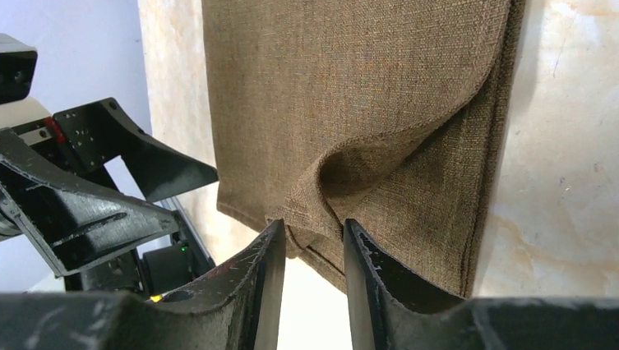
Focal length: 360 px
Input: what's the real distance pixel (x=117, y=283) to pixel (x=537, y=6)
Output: 48.4 cm
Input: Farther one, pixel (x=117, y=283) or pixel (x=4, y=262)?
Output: pixel (x=4, y=262)
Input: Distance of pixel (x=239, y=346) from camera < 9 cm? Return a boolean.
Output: true
